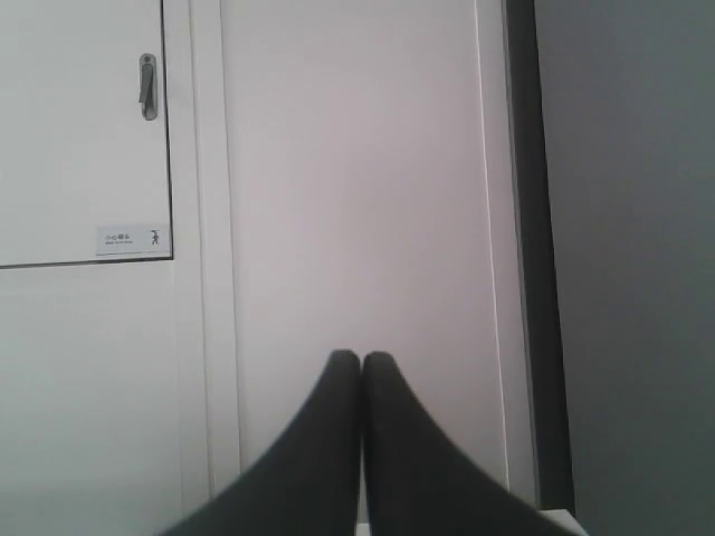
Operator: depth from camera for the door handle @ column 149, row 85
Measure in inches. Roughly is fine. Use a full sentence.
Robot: In this image, the depth of the door handle @ column 149, row 85 is roughly 43 inches.
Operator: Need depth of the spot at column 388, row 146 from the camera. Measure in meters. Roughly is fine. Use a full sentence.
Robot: Along the camera's viewing axis, the spot at column 388, row 146 is 1.14 meters out.
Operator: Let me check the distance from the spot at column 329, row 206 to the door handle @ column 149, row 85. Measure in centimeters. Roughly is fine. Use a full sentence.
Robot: Going straight from the spot at column 329, row 206 to the door handle @ column 149, row 85 covers 43 centimeters.
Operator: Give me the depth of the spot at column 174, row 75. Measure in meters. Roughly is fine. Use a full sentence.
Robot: In camera coordinates, the spot at column 174, row 75 has a depth of 1.12 meters.
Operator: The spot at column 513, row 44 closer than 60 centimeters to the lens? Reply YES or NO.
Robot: NO
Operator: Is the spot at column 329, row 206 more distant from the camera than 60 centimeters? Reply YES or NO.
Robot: YES
